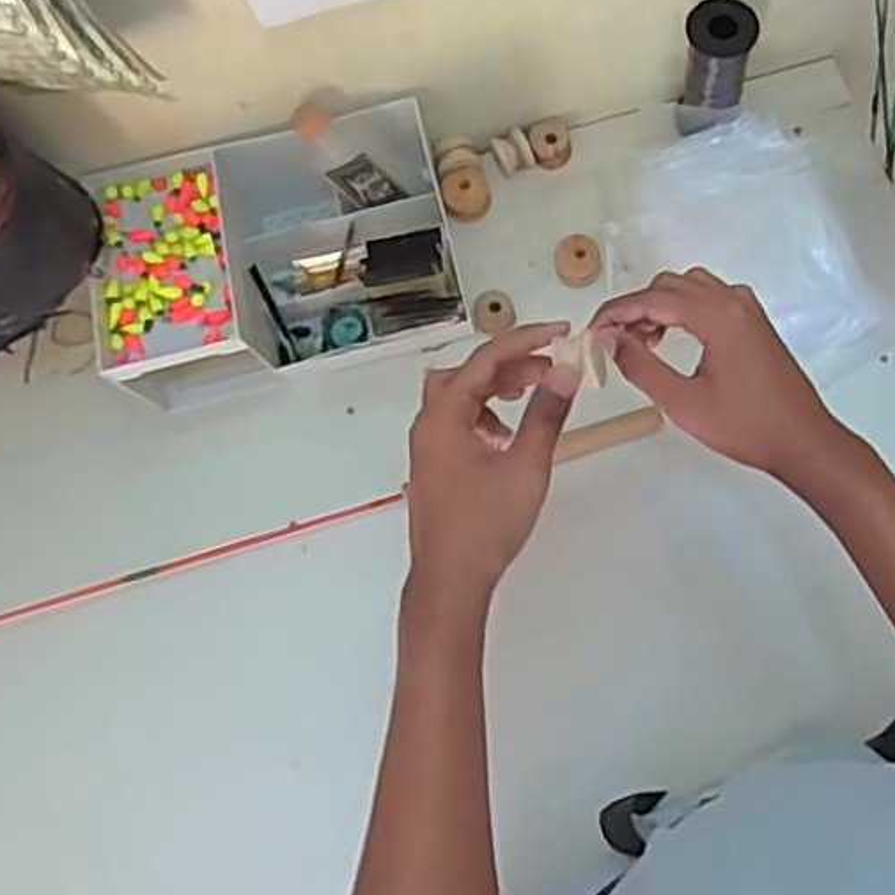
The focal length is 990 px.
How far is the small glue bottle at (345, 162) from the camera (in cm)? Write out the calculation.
Edge pixels: (298, 105), (382, 206)
True span ≈ 9.0 cm
Apparent span = √((382 − 298)² + (206 − 105)²) = 131 px
Distance = focal length × true span ÷ apparent span = 990 × 9.0 ÷ 131 = 68.0 cm
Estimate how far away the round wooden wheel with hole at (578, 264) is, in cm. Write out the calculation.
Edge pixels: (578, 234), (578, 288)
True span ≈ 4.0 cm
Apparent span = 288 − 234 = 54 px
Distance = focal length × true span ÷ apparent span = 990 × 4.0 ÷ 54 = 73.3 cm
